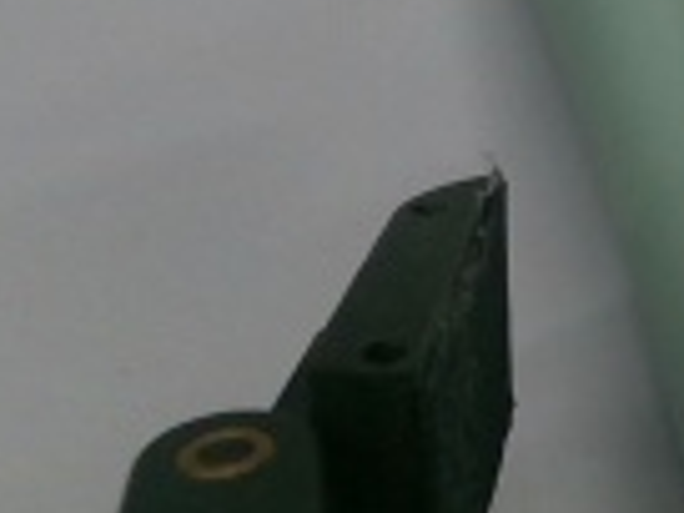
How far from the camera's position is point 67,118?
0.525 feet

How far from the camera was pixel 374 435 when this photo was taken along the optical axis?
0.074 meters

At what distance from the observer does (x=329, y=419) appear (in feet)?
0.244

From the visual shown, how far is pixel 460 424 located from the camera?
0.270ft

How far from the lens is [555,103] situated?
148 millimetres

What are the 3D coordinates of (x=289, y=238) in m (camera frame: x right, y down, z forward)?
(-0.006, -0.002, 0.150)

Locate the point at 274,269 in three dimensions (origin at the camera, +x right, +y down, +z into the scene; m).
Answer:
(-0.008, 0.002, 0.150)

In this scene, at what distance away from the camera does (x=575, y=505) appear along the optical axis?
0.444 feet

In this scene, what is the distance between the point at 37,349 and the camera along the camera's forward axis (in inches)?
6.02

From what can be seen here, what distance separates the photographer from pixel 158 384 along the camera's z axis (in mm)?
149

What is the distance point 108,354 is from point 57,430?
11 mm

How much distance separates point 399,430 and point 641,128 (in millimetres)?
65

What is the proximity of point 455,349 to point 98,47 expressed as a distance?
0.096 meters

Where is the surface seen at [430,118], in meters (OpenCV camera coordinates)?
(0.012, -0.019, 0.151)

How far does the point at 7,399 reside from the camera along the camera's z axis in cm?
15.2
